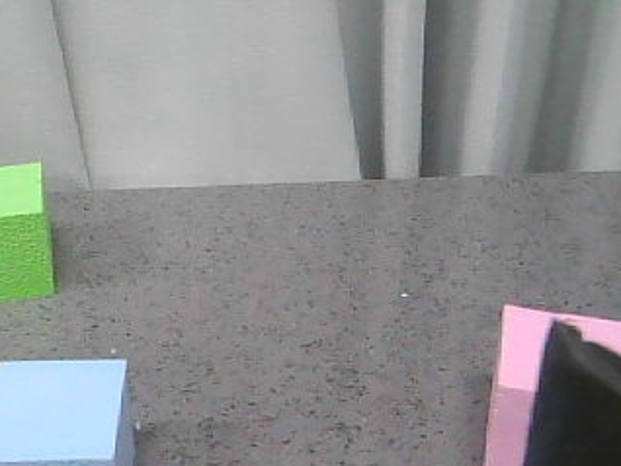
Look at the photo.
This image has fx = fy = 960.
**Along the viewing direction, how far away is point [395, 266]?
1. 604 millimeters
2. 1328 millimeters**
1

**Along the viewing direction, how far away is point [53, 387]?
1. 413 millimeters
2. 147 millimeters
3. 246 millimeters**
1

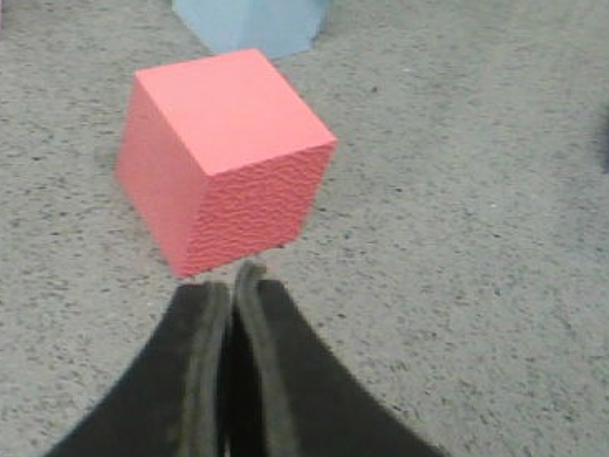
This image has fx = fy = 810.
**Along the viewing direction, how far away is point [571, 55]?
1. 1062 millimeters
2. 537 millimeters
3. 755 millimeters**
2

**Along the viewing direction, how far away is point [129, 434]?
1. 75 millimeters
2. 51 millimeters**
1

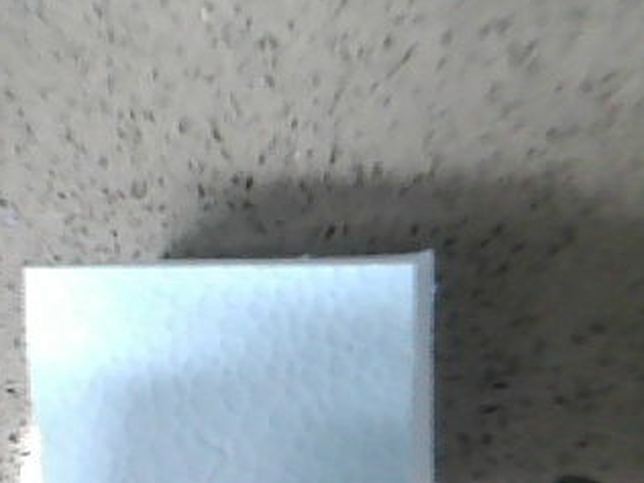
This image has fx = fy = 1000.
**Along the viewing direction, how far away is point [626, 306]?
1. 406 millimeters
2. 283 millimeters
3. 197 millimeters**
3

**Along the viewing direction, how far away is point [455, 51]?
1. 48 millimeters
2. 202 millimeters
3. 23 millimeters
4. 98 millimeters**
2

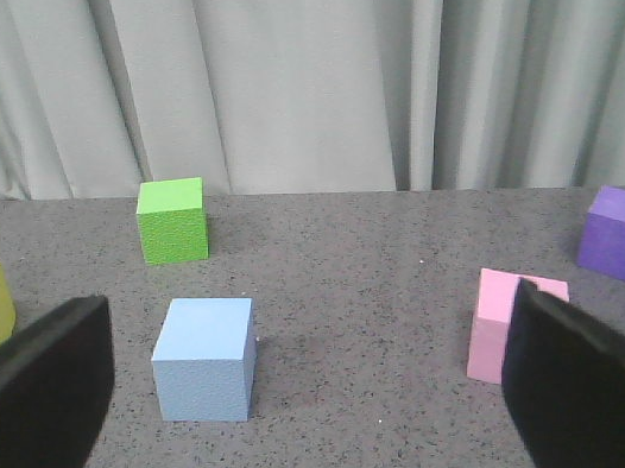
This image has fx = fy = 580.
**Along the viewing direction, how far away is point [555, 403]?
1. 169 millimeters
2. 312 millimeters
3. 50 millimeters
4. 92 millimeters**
4

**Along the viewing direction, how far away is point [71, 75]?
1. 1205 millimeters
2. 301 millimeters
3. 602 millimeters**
3

